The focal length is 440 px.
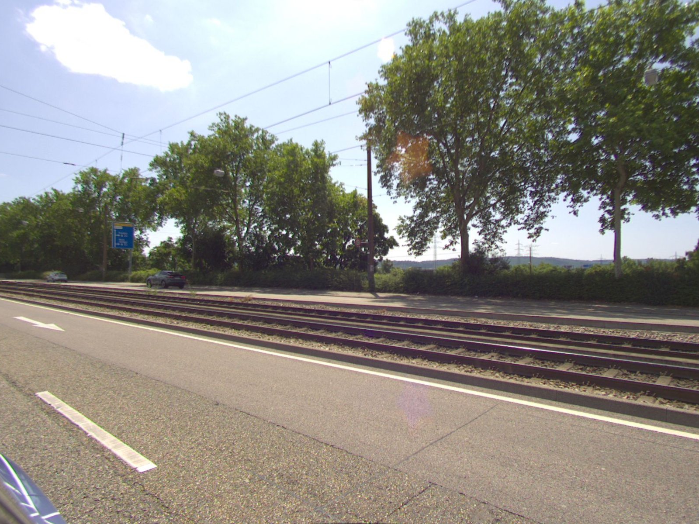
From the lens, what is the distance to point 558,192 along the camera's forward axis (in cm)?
2408

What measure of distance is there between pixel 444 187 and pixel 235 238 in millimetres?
28325

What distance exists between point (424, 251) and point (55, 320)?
23577 millimetres

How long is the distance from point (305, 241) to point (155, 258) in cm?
4026

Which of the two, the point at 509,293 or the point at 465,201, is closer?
the point at 509,293

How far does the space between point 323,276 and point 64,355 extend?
28077 mm

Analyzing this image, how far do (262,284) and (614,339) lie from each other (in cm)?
3336

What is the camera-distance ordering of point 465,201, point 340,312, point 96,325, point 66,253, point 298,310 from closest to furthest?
point 96,325 → point 340,312 → point 298,310 → point 465,201 → point 66,253

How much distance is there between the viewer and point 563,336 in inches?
403

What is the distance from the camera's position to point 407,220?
32415mm

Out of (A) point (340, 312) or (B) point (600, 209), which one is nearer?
(A) point (340, 312)

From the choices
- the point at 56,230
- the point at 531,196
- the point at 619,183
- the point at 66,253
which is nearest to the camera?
the point at 619,183

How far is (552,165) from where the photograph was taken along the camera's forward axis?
83.8ft

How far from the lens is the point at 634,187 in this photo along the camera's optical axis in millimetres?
22751

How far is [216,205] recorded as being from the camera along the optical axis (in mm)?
39772

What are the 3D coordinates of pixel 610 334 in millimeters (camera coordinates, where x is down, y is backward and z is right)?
(1698, -10376, 6315)

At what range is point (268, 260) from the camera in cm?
4297

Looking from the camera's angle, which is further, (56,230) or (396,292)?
(56,230)

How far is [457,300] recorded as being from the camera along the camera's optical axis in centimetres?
2475

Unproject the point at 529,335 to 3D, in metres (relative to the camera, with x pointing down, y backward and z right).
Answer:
(1.77, -10.72, 4.49)

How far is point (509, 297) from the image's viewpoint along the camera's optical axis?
82.9ft

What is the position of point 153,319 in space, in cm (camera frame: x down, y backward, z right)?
(177, -1397, -617)

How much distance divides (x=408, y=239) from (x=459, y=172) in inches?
238
